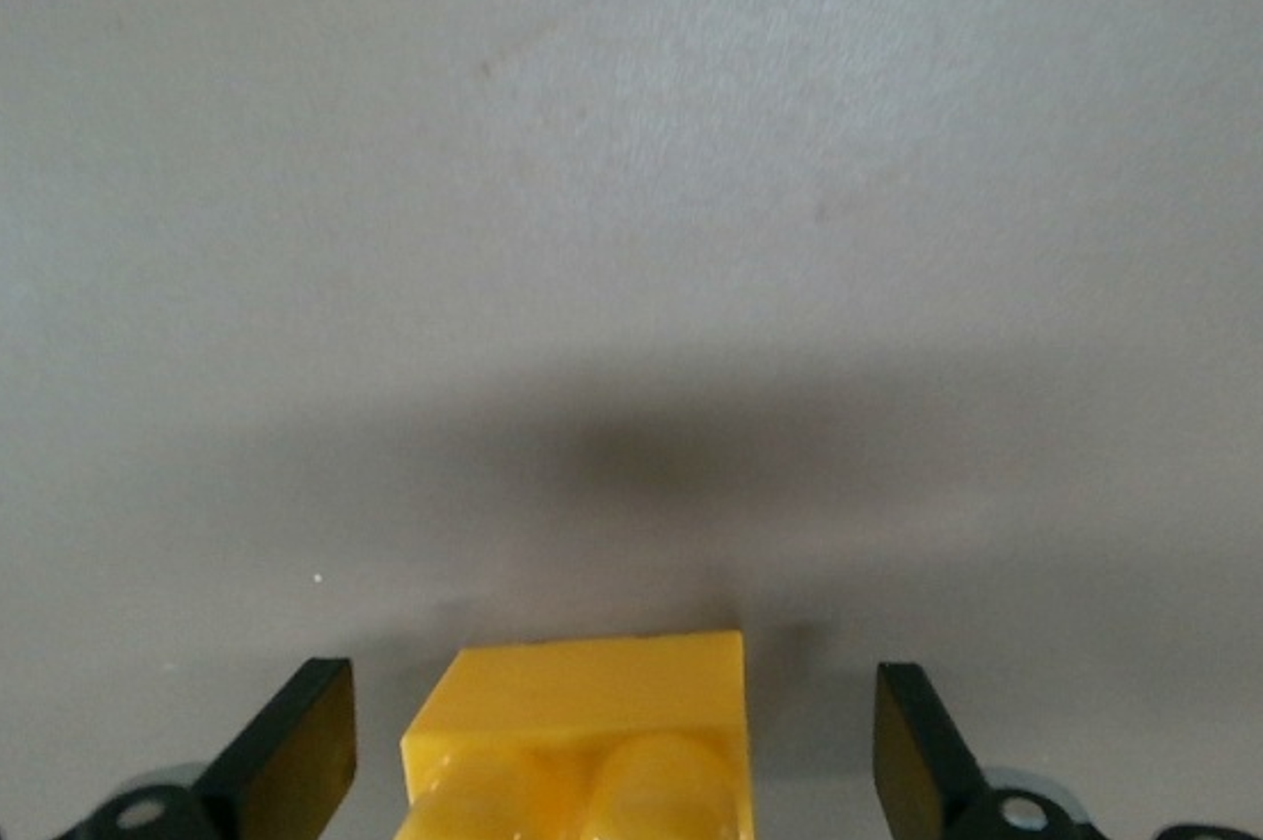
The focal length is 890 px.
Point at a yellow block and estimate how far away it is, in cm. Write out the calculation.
Location: (562, 761)
Endpoints: (403, 758), (747, 758)
Size in the image = 747 - 403 = 344 px
Physical size ~ 6.2 cm
Distance from the camera = focal length * physical size / size in the image = 890 * 6.2 / 344 = 16.0 cm
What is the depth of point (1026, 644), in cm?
18.5
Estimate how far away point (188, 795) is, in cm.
10.8
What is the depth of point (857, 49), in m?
0.174
